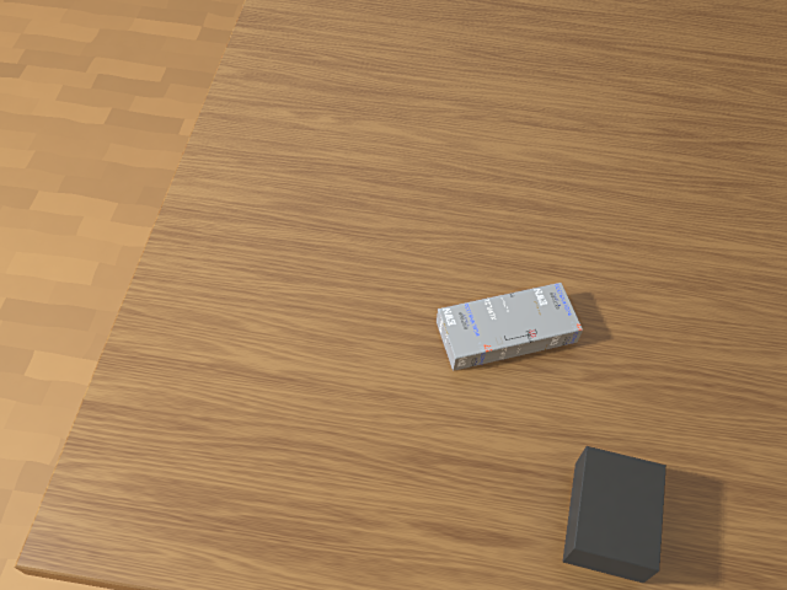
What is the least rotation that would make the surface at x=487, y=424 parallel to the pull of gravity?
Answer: ~90 deg
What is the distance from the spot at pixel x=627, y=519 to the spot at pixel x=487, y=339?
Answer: ~20.8 cm
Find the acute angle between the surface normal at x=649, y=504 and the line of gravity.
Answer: ~0 deg
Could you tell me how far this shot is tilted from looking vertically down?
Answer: ~33 deg
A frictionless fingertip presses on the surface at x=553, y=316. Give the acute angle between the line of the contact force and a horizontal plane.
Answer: ~90 deg
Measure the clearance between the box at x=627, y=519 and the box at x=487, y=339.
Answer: ~11.9 cm
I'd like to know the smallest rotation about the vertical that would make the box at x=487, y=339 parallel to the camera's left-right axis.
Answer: ~15 deg
